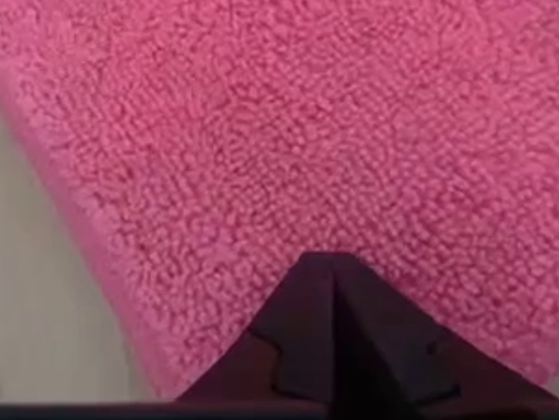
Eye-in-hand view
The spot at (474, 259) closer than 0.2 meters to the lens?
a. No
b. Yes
b
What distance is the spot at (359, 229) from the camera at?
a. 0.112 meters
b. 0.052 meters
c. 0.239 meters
a
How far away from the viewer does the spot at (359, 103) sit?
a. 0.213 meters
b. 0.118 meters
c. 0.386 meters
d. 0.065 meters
b
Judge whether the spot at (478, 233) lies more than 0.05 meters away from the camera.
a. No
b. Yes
b
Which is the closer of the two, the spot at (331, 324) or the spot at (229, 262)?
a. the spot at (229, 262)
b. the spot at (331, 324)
b
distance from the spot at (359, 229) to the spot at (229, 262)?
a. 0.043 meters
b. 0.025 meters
b
